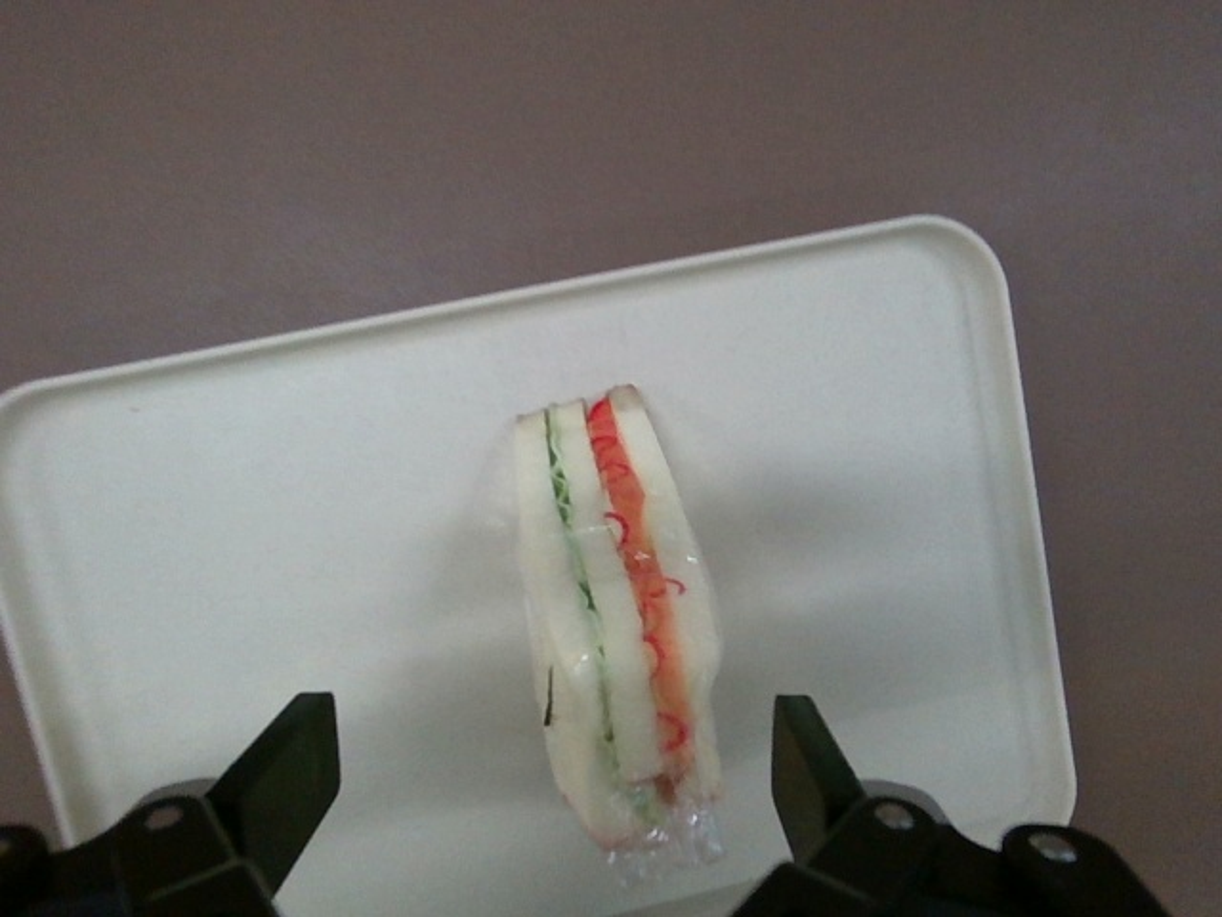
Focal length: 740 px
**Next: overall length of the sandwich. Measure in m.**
About 0.147 metres, I think.

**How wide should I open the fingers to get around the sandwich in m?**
Close to 0.058 metres.

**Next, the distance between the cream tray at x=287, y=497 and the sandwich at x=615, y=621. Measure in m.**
roughly 0.136 metres

